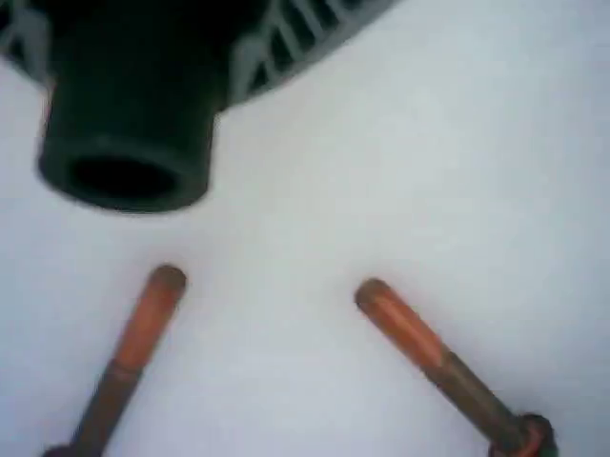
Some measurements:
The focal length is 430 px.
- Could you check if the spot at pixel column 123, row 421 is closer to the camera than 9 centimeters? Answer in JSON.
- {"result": false}
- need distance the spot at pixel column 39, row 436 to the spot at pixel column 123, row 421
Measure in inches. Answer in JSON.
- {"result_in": 1.4}
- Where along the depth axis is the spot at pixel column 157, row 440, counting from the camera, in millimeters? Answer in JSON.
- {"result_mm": 187}
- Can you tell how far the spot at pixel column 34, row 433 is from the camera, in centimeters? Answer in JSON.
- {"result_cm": 18.7}
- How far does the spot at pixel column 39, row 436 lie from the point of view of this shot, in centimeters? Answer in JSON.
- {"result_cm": 18.6}
